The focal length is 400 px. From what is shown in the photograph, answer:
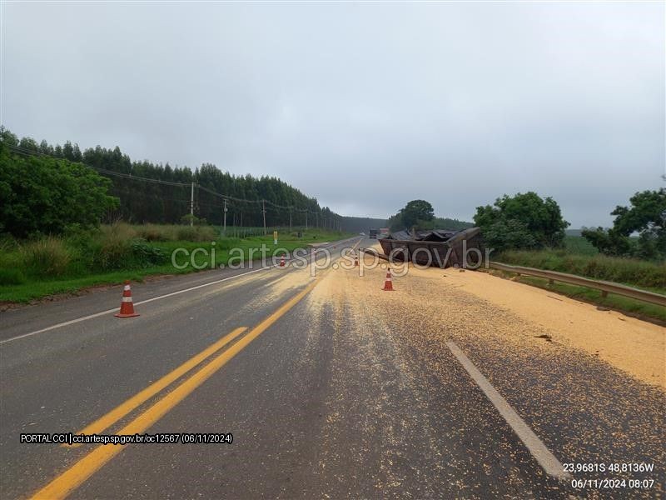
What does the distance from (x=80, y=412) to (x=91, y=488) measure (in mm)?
1308

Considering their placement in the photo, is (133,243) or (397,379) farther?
(133,243)

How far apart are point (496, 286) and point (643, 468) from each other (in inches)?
446

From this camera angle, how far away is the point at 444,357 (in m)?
5.34

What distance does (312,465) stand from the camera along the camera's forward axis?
9.28 ft

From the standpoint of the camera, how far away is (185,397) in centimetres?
394

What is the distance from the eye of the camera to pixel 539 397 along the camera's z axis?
4078 millimetres

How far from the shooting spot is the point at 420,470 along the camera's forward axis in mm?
2777

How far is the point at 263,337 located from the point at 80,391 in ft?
8.74

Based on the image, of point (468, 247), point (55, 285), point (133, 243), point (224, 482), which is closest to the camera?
point (224, 482)

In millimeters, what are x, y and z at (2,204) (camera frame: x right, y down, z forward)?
(-13395, -1837, 16234)

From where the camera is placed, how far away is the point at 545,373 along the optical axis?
484 centimetres

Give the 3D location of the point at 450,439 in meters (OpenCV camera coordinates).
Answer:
(0.94, 1.51, 3.20)

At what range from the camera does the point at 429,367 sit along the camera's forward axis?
4.92m

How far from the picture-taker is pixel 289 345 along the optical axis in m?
5.92

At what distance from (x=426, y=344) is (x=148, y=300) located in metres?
7.52

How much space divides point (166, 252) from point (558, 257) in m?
19.6

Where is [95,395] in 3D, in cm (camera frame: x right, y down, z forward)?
(-238, 145, 401)

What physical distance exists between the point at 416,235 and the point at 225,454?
26.3 metres

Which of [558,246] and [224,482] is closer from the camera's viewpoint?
[224,482]

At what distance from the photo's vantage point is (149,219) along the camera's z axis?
7381cm

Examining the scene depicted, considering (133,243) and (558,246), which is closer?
(133,243)

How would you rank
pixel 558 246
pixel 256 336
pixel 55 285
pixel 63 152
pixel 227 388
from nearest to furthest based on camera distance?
pixel 227 388 → pixel 256 336 → pixel 55 285 → pixel 558 246 → pixel 63 152
